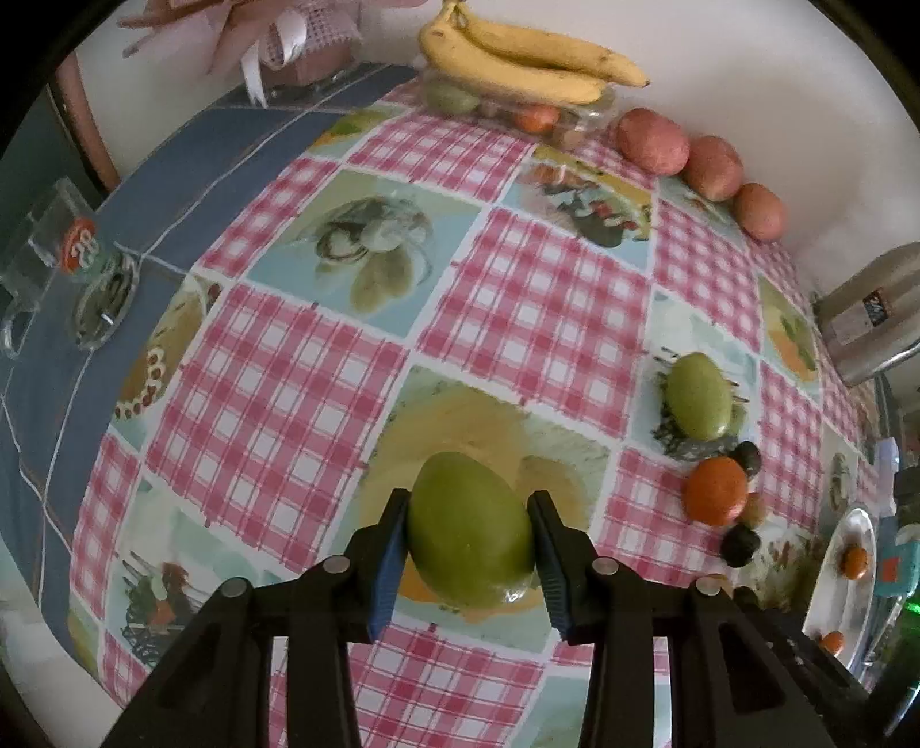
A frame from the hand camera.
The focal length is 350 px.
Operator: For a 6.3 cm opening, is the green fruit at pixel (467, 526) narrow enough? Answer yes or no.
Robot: yes
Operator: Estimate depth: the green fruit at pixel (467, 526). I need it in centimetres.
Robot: Roughly 8.9 cm.
